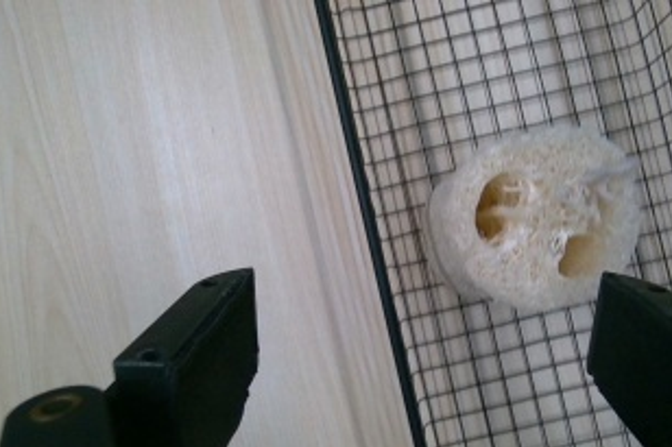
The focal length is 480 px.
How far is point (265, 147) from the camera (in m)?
0.24
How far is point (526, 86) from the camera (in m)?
0.23
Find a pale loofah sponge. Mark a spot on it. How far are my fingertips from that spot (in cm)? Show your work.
Where the fingertips would meet: at (414, 289), depth ≈ 11.2 cm
Pale loofah sponge: at (535, 225), depth ≈ 15.6 cm
Forward = object depth − fingertip depth = 15.6 − 11.2 = 4.4 cm
Right of the fingertips ≈ 4.3 cm
Down from the fingertips ≈ -1.8 cm
Distance = √(forward² + right² + down²) = √(4.4² + 4.3² + (-1.8)²) = 6.4 cm
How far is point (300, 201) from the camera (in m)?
0.24
